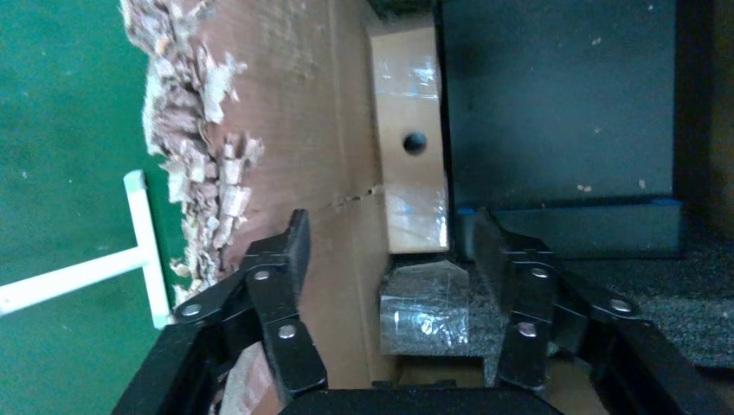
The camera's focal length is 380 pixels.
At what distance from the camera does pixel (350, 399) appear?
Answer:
About 2.8 in from the camera.
